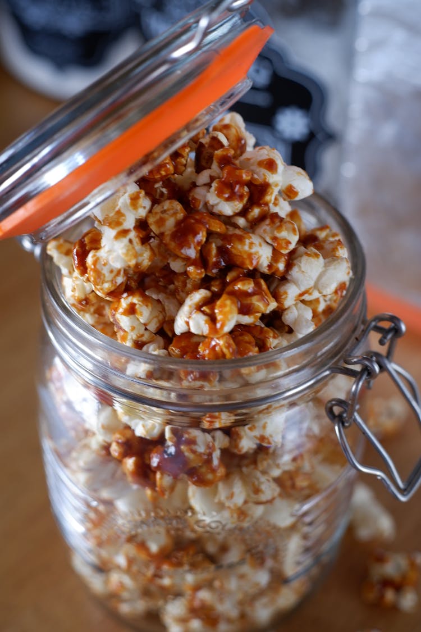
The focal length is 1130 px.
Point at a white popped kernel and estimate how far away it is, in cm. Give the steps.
Pixel: (370, 516)
Edges: (355, 486), (385, 541)
Size in pixels = √((385 - 355)² + (541 - 486)²) = 63 px
Actual size ≈ 2.2 cm
Depth = focal length · actual size / size in pixels = 1130 · 2.2 / 63 = 39.5 cm
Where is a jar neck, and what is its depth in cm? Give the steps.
Pixel: (210, 374)
Edges: (69, 367), (361, 323)
Size in pixels = √((361 - 69)² + (367 - 323)²) = 295 px
Actual size ≈ 7.9 cm
Depth = focal length · actual size / size in pixels = 1130 · 7.9 / 295 = 30.3 cm
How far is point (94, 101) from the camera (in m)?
0.272
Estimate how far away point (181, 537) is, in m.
0.327
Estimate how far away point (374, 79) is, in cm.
44.9
